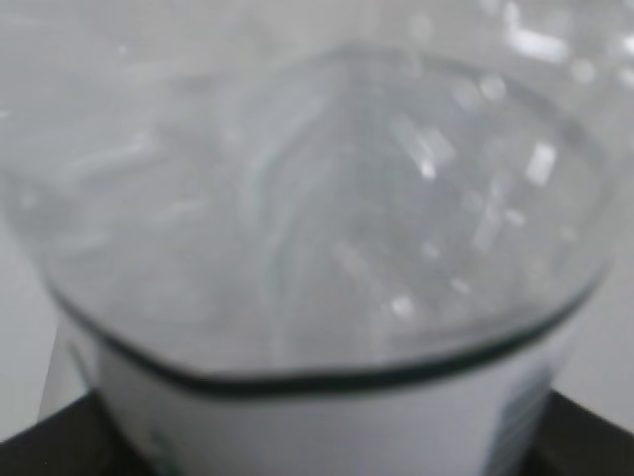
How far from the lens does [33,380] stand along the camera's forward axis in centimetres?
35.2

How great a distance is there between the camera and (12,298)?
334mm

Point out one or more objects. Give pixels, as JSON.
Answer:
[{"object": "clear bottle", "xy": [317, 228]}]

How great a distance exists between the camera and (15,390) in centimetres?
33.5

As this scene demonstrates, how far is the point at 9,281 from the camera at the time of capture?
1.085 ft
